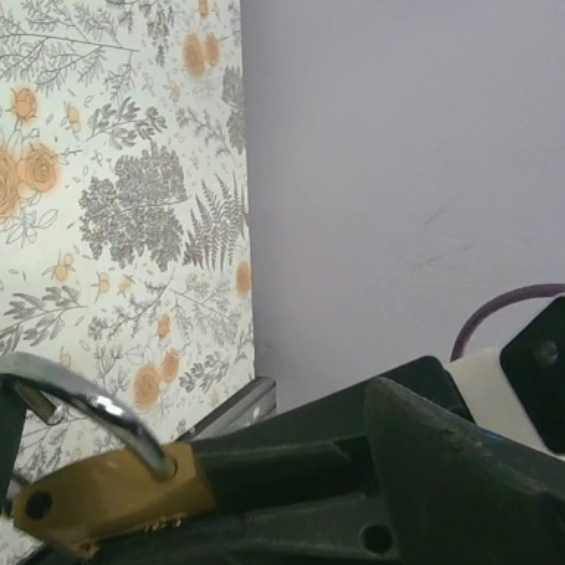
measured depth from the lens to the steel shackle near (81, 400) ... 12.0 centimetres
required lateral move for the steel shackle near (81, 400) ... left
